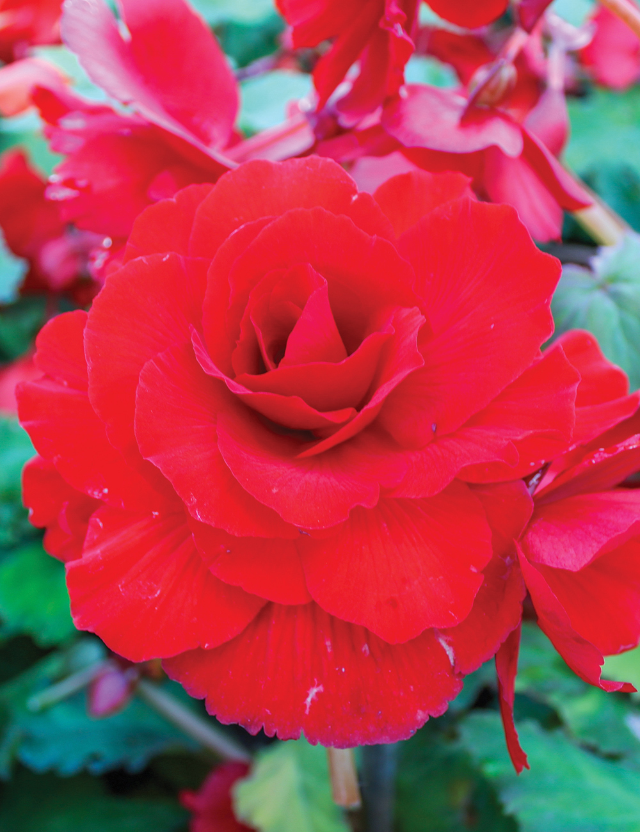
Measure how far the flower petal at column 319, row 678 and the red begonia flower at column 306, row 443 are from each other. Tell me briefly.
Answer: Roughly 1.7 inches.
What's the depth of the bamboo stake at column 344, row 777 in this frame? Tell me briefly.
Answer: It's about 8.6 inches away.
How far back from the lens is the red begonia flower at column 306, row 443? Tell me briefly.
Answer: About 7.8 inches.
i need the depth for the flower petal at column 319, row 678
Tell me briefly.
Answer: Around 7.4 inches.
How far back from the lens is the surface at column 403, row 512? Tell me briefly.
Answer: I'd estimate 7.4 inches.
